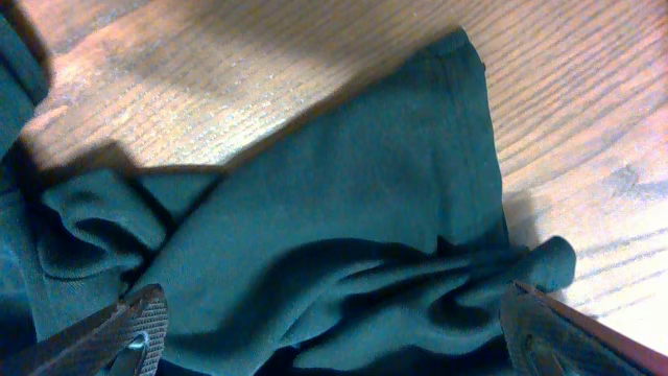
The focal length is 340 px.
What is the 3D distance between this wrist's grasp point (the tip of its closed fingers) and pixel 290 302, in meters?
0.088

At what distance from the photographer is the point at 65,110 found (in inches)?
6.59

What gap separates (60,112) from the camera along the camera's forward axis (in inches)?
6.59

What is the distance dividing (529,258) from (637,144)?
0.092m

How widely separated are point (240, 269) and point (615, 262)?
0.748 ft

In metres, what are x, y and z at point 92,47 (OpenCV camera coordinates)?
(-0.114, -0.066, 0.160)

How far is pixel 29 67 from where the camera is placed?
150mm

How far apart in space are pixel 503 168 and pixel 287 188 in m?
0.120

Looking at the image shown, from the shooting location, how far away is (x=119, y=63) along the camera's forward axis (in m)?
0.163

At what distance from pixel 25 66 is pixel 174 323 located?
13.8cm

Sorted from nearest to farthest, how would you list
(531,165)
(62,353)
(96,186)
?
(62,353) < (96,186) < (531,165)

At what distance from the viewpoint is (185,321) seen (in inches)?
6.97

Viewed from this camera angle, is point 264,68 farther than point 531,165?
No

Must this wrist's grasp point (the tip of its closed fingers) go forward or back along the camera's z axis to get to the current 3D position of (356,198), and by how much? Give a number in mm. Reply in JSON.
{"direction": "forward", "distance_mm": 83}

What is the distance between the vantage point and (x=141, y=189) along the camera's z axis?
174 millimetres

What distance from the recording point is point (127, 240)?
0.539 feet

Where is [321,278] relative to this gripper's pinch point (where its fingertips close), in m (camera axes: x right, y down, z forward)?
(-0.005, 0.014, 0.085)

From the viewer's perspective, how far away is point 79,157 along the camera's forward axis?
174 millimetres

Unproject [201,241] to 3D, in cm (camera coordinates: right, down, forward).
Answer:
(-6.5, 2.8, 17.0)

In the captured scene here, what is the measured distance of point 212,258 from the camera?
17.3 cm

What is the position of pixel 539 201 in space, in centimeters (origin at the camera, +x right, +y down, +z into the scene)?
(12.1, 0.9, 19.5)

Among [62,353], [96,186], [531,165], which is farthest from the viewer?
[531,165]

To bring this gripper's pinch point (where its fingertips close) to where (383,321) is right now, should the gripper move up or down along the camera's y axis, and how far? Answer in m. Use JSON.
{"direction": "down", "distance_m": 0.037}

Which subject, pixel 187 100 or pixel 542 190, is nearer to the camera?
pixel 187 100

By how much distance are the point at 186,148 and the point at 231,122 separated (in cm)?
2.8
